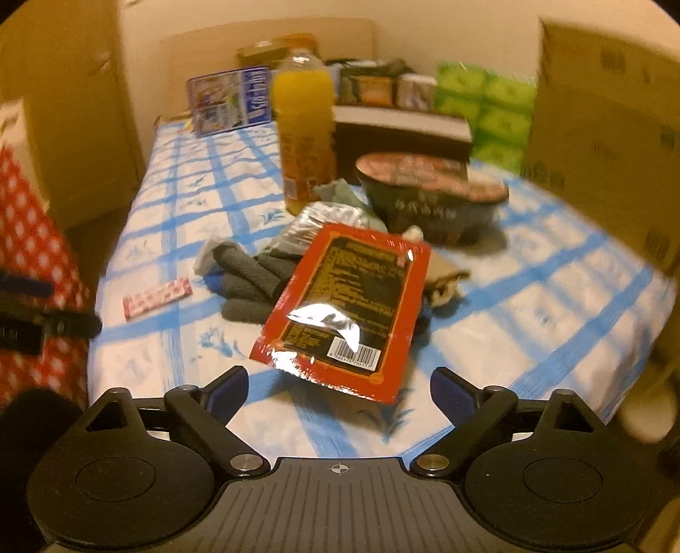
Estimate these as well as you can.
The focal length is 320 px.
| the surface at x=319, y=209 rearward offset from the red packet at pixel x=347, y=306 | 6.9 cm. |
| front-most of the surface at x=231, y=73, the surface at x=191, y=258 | The surface at x=191, y=258. |
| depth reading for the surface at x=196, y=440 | 7.1 cm. |
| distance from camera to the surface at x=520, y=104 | 53.4 cm. |
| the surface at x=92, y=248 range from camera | 131.4 cm. |
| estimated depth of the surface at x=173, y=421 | 8.3 cm. |
